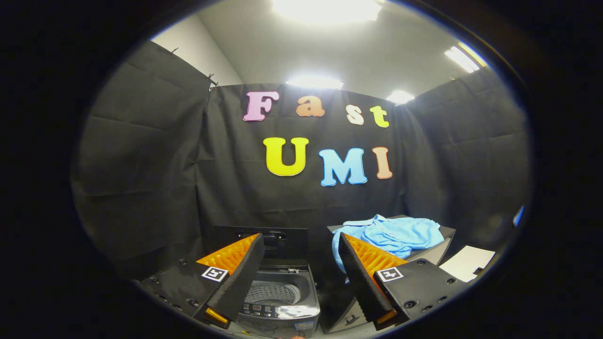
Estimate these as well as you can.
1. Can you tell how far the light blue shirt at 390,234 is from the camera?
33.1 centimeters
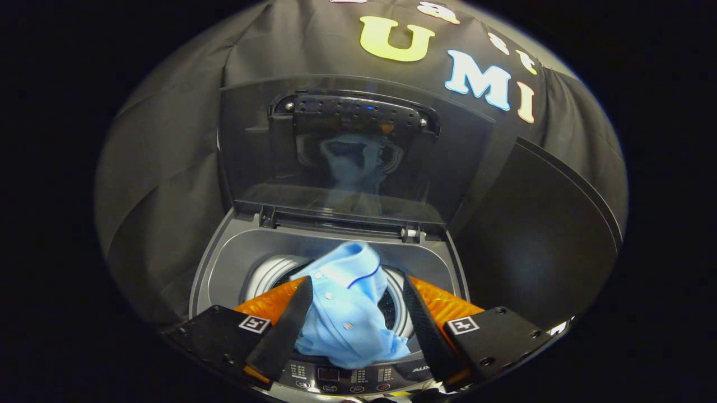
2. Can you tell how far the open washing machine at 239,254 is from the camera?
22.0 centimeters
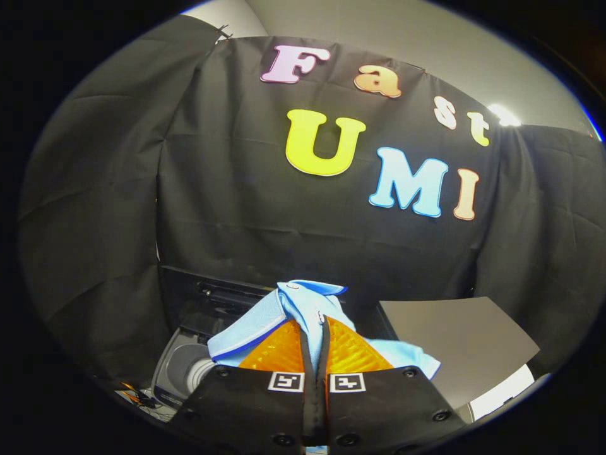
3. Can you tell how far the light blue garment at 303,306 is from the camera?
13.1 centimeters
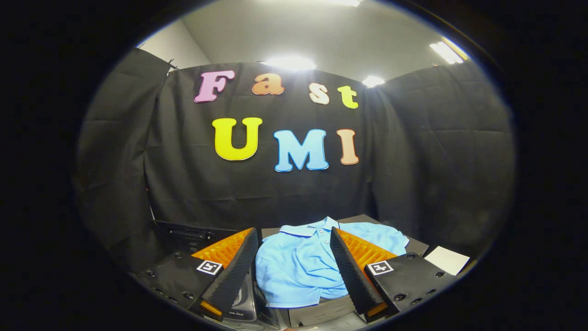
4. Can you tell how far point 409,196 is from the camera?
78.7 centimeters
